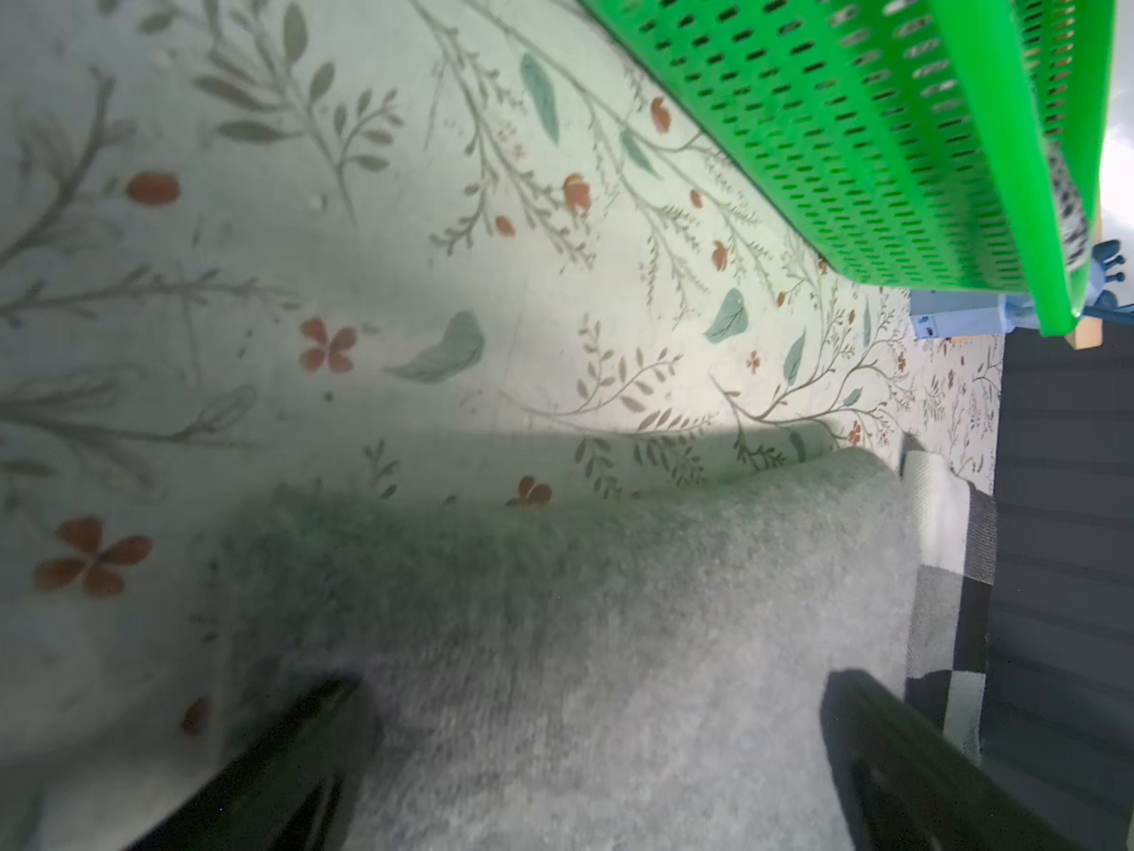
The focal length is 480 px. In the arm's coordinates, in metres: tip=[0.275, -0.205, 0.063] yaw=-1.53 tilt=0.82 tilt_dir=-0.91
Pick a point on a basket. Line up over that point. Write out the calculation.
Basket: at (887, 113)
Going straight down, the gripper lands at: (550, 666)
Offset right in the image ≈ 0.100 m
Offset up in the image ≈ 0.135 m
Image right, in the arm's axes = (cos(yaw), sin(yaw)) = (cos(-1.53), sin(-1.53)) = (0.041, -0.999)
Image up, in the arm's axes = (-sin(yaw), cos(yaw)) = (0.999, 0.041)
Move = offset right × image right + offset up × image up = 0.100 × (0.041, -0.999) + 0.135 × (0.999, 0.041) = (0.139, -0.094) m
Target = tip + move = (0.275, -0.205) + (0.139, -0.094) = (0.414, -0.299) m
Distance to move = √(0.139² + (-0.094)²) = 0.168 m
Lined up before moving (within 0.02 m)? 0.168 ≥ 0.02, so no
